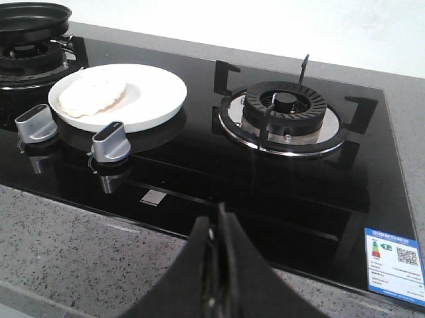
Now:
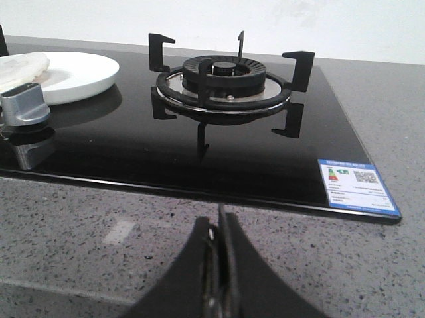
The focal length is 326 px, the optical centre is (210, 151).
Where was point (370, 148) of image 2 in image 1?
[418, 214]
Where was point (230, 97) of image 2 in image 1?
[287, 136]
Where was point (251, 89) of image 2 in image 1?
[308, 128]
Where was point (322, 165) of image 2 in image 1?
[368, 236]
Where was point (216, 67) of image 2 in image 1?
[277, 101]
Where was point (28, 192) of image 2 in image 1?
[116, 233]
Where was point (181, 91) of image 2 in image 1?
[241, 122]
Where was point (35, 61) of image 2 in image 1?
[114, 82]
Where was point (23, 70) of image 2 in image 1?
[104, 92]
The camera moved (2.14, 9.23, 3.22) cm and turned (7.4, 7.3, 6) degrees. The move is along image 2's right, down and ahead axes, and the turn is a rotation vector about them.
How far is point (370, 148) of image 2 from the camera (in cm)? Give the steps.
Match in image 1: (418, 214)
Lens distortion: small
Corrected for the turn = (418, 214) rotated by (-7.4, -7.3, -6) degrees = (376, 233)
Parallax in y = 233 − 148 = 85 px
Pixels from centre = 233 − 151 = 82 px
Depth = (focal length × move down − pixels from centre × move ahead) / parallax = (326 × 9.23 − 82 × 3.22) / 85 = (3008.98 − 264.04) / 85 = 2744.94 / 85 = 32.3 cm
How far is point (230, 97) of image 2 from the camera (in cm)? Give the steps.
Match in image 1: (287, 136)
Lens distortion: small
Corrected for the turn = (287, 136) rotated by (-7.4, -7.3, -6) degrees = (245, 172)
Parallax in y = 172 − 97 = 75 px
Pixels from centre = 172 − 151 = 21 px
Depth = (focal length × move down − pixels from centre × move ahead) / parallax = (326 × 9.23 − 21 × 3.22) / 75 = (3008.98 − 67.62) / 75 = 2941.36 / 75 = 39.2 cm
